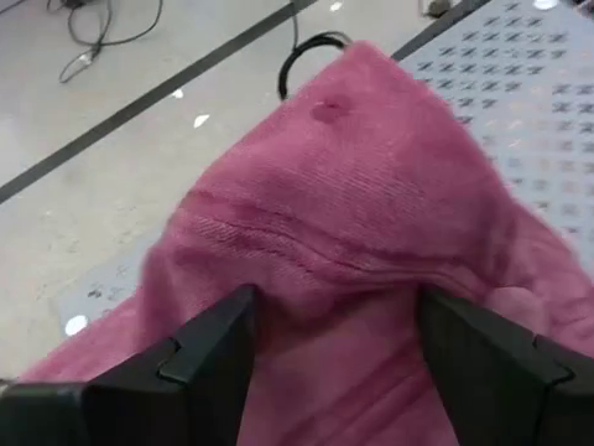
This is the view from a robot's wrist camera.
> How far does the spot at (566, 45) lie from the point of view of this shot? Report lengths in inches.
Around 8.3 in.
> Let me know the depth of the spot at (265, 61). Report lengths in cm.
I'd estimate 153.9 cm.
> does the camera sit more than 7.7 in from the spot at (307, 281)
No.
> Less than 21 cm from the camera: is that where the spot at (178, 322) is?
Yes.
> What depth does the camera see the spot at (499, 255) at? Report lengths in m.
Looks like 0.101 m.
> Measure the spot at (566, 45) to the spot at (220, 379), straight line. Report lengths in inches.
Roughly 9.5 in in a straight line.
